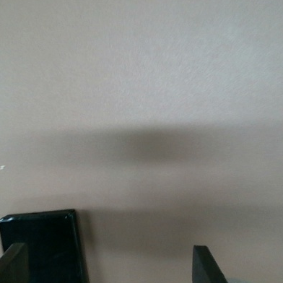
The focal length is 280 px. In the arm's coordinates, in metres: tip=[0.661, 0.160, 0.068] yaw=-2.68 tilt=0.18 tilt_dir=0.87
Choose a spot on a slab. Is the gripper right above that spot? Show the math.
Slab: at (42, 257)
Going straight down, the gripper lands at: (130, 204)
Gap right in the picture ~ -0.077 m
Gap up in the picture ~ -0.048 m
Picture right, in the arm's axes = (cos(yaw), sin(yaw)) = (cos(-2.68), sin(-2.68)) = (-0.895, -0.445)
Picture up, in the arm's axes = (-sin(yaw), cos(yaw)) = (0.445, -0.895)
Move = gap right * picture right + gap up * picture up = -0.077 * (-0.895, -0.445) + (-0.048) * (0.445, -0.895) = (0.048, 0.077) m
Target = tip + move = (0.661, 0.160) + (0.048, 0.077) = (0.709, 0.237) m
Length of the move = sqrt(0.048**2 + 0.077**2) = 0.091 m
Lined up (within 0.02 m)? 0.091 >= 0.02, so no
